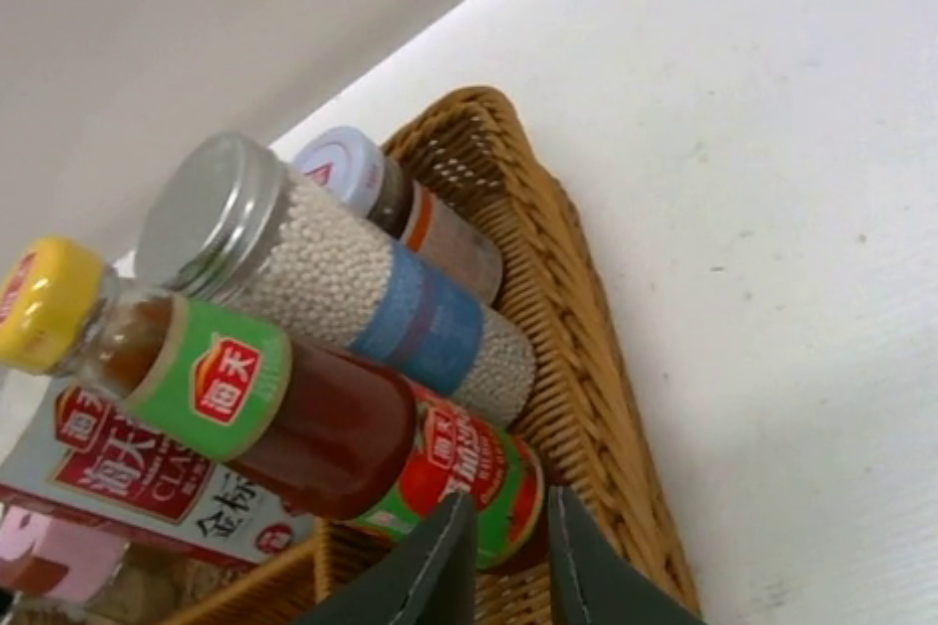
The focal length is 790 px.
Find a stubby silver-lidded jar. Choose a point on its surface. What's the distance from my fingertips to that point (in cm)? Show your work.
Where the fingertips would meet: at (511, 507), depth: about 14.9 cm
Stubby silver-lidded jar: at (242, 232), depth: about 23.4 cm
Ahead = object depth - fingertip depth = 23.4 - 14.9 = 8.5 cm
Right of the fingertips: about -8.3 cm
Down from the fingertips: about -7.1 cm
Distance = sqrt(ahead^2 + right^2 + down^2) = sqrt(8.5^2 + (-8.3)^2 + (-7.1)^2) = 13.8 cm
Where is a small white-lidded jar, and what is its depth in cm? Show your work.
Pixel: (344, 161)
Opposite edges: (315, 140), (500, 278)
Apparent size = sqrt((500 - 315)^2 + (278 - 140)^2) = 231 px
True size: about 9.9 cm
Distance from the camera = focal length * true size / apparent size = 790 * 9.9 / 231 = 33.9 cm
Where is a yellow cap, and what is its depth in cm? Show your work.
Pixel: (45, 298)
Opposite edges: (12, 366), (73, 244)
Apparent size = sqrt((73 - 12)^2 + (366 - 244)^2) = 136 px
True size: about 3.1 cm
Distance from the camera = focal length * true size / apparent size = 790 * 3.1 / 136 = 18.0 cm
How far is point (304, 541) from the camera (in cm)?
31.1
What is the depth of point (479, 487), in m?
0.26
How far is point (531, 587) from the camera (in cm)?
29.7
